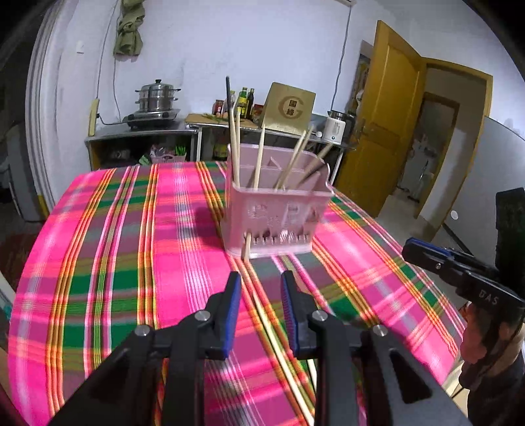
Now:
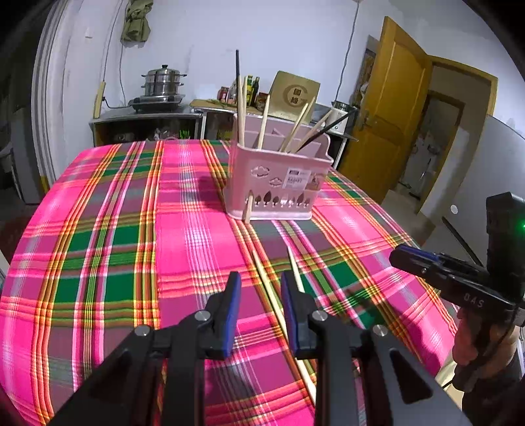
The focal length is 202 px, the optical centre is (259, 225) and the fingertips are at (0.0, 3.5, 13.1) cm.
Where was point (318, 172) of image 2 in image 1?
[318, 205]
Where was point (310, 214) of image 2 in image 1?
[311, 246]
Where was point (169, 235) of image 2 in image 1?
[168, 279]
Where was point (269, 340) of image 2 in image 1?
[272, 383]
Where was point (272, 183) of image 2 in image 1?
[271, 221]
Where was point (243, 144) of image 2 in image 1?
[239, 183]
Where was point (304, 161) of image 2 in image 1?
[303, 197]
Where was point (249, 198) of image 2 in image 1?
[248, 236]
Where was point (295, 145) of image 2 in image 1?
[293, 180]
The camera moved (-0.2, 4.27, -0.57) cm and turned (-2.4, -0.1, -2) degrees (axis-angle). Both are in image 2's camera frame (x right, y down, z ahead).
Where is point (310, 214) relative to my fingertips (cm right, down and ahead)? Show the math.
In image 1: (311, 246)
Lens distortion: small
Corrected for the turn = (311, 246) rotated by (2.4, 0.1, 2) degrees = (311, 239)
Disparity in y = 239 - 214 = 25 px
Pixels from centre = 239 - 225 = 14 px
Depth = (focal length * move down - pixels from centre * move ahead) / disparity = (202 * 4.27 - 14 * (-0.57)) / 25 = (862.54 - (-7.98)) / 25 = 870.52 / 25 = 34.8 cm
Right of the camera = (x - centre x) * depth / focal length = (310 - 259) * 34.8 / 202 = 8.8 cm
Down from the camera = (y - centre y) * depth / focal length = (214 - 225) * 34.8 / 202 = -1.9 cm
Offset = (right, down, depth) - fingertips = (8.8, -1.9, 34.8) - (0.0, 3.5, 13.1) = (8.8, -5.4, 21.7) cm
Between the fingers? no
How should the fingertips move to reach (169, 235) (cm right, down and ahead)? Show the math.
In image 1: (168, 279)
Lens distortion: too large to triangulate
Estimated depth: about 24.4 cm
Right of the camera: about -11.7 cm
Down from the camera: about 1.3 cm
Offset = (right, down, depth) - fingertips = (-11.7, 1.3, 24.4) - (0.0, 3.5, 13.1) = (-11.7, -2.2, 11.3) cm
Between the fingers? no
